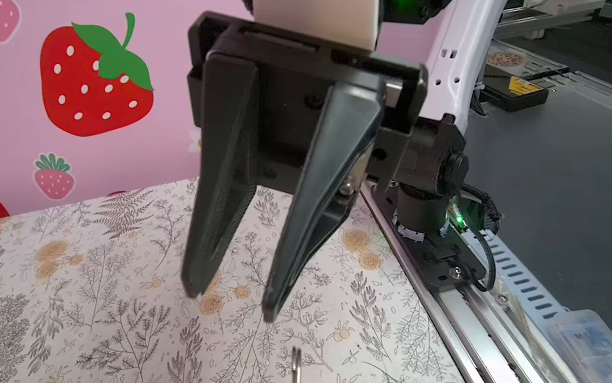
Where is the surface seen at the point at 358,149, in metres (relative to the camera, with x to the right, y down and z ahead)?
(0.018, -0.014, 0.130)

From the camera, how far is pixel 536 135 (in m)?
0.64

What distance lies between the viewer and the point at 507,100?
2.352 ft

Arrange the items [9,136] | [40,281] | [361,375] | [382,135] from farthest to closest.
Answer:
[9,136]
[40,281]
[361,375]
[382,135]

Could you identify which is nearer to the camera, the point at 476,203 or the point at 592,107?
the point at 476,203

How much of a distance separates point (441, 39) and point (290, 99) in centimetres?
31.2

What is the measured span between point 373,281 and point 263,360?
15.5cm

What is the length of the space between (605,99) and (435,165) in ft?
1.82

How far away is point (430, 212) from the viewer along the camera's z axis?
17.65 inches

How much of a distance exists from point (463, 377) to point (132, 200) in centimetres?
55.0

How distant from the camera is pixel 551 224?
478 millimetres

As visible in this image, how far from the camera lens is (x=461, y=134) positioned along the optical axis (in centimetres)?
39.9

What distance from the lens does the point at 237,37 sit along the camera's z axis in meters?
0.15

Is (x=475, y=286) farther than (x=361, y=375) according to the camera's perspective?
Yes

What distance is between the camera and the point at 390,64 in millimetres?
150

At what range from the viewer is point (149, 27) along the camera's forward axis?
1.875ft

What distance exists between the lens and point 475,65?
1.289 feet

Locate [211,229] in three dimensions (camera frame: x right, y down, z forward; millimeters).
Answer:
(-32, 12, 121)

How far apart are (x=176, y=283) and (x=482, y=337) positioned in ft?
1.19

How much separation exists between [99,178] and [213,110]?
0.66 meters

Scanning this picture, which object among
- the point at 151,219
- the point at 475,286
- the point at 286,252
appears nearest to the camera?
the point at 286,252

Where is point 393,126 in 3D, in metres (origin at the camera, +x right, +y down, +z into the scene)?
(0.037, -0.026, 0.158)

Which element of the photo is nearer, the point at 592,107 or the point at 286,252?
the point at 286,252
